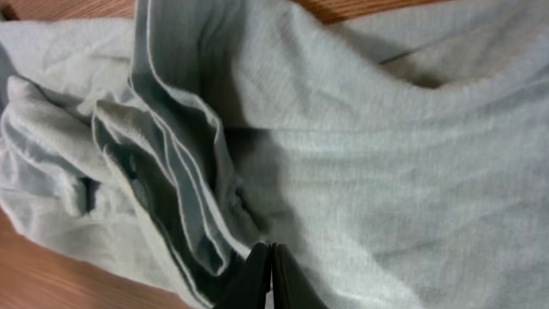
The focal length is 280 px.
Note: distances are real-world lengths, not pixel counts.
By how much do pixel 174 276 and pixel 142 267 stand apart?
0.043m

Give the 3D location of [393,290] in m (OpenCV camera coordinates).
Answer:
(0.057, 0.065, 0.135)

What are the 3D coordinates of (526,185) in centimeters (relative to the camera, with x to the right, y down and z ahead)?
(9.5, 1.2, 10.6)

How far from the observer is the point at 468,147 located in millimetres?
110

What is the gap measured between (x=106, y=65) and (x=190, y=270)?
0.139 meters

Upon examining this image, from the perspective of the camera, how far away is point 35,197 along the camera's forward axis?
9.61 inches

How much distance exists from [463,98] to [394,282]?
8.8cm

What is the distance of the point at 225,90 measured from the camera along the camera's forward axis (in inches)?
5.67

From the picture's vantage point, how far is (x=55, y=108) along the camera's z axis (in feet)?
0.640

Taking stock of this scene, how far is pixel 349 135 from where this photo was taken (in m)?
0.126

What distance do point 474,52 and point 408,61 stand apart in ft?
0.073

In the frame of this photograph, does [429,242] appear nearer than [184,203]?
Yes

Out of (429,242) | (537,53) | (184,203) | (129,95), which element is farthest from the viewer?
(129,95)

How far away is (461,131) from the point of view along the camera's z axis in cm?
10.8

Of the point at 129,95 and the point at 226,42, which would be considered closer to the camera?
the point at 226,42

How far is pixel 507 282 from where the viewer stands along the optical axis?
0.116 meters

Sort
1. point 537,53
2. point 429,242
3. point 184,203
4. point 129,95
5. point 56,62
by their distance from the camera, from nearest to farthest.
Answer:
point 537,53
point 429,242
point 184,203
point 129,95
point 56,62

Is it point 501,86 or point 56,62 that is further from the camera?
point 56,62

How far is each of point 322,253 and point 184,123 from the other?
9.7 centimetres

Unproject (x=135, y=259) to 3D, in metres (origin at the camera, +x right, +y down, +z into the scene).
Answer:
(-0.098, 0.074, 0.195)

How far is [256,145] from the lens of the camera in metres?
0.149

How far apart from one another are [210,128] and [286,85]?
4.4 centimetres

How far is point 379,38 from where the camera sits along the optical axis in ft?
0.380
